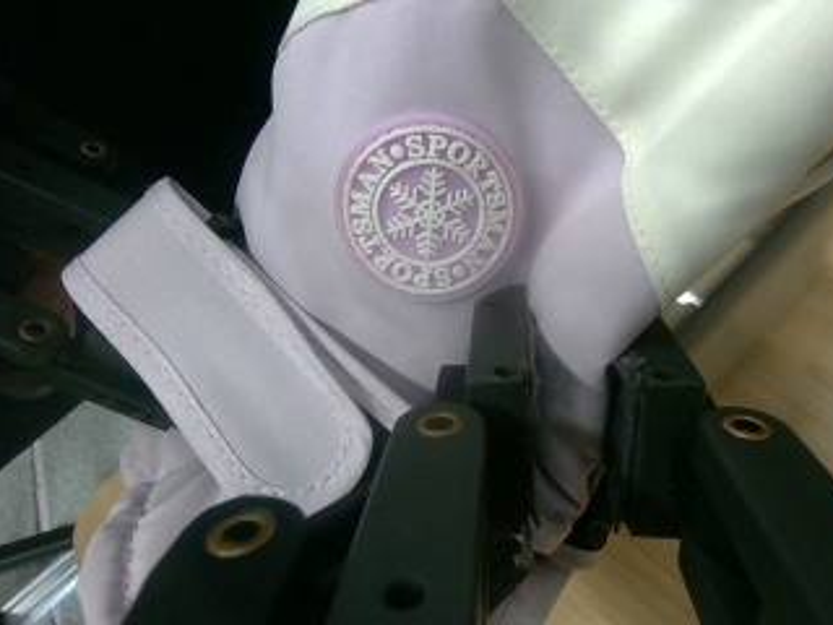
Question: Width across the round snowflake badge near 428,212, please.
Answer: 1 in.

